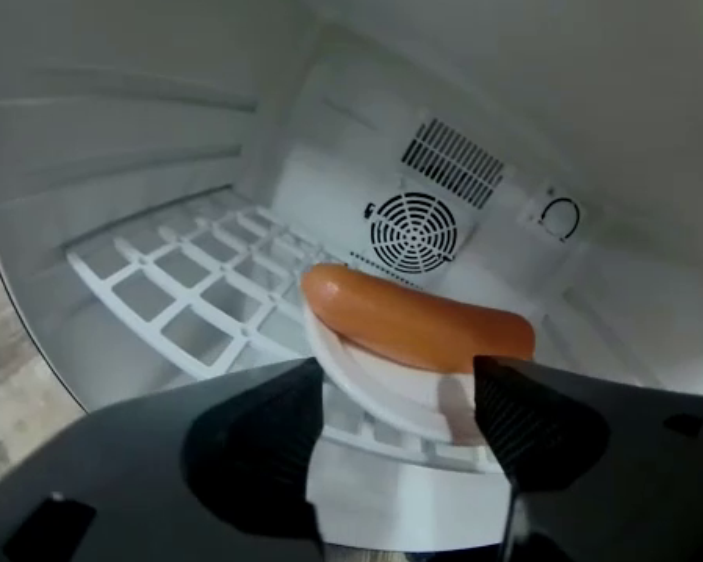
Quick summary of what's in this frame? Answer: A gripper holds a white dish with an orange-brown sausage-shaped item on it, inside a white compartment with a grid shelf and a round vent at the back.
Compute the depth difference, point (584,249) minus the shelf @ (196,293). Report lengths in m. Answer: It's 0.051 m farther away.
Tell me the distance from the viewpoint to point (581,282). Report lengths in m. Answer: Its depth is about 0.169 m.
Estimate depth: point (293,71). Report lengths in m. Answer: Looks like 0.159 m.
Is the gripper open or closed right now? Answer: It's partly open, with its fingers apart around the edge of the dish.
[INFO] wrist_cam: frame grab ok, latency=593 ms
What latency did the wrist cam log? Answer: It logged 593 ms.
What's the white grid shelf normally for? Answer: It's for holding items up while letting air move through.
